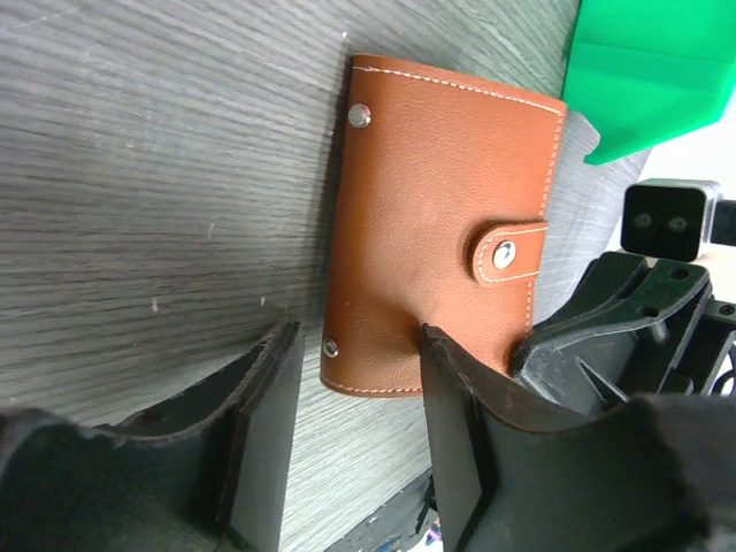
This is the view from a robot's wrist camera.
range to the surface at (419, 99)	126mm
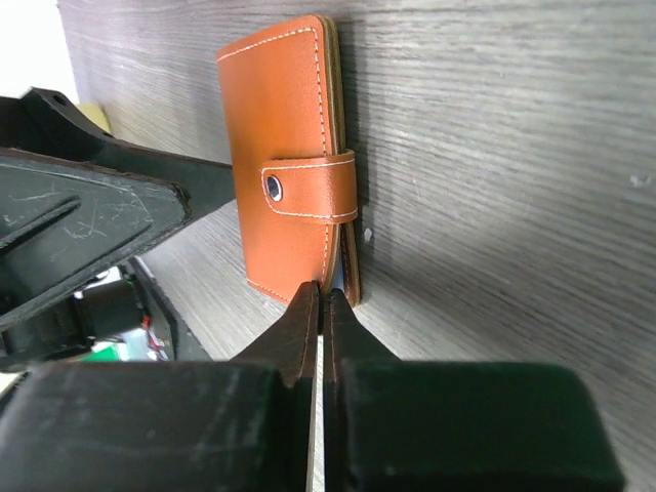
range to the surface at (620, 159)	79mm
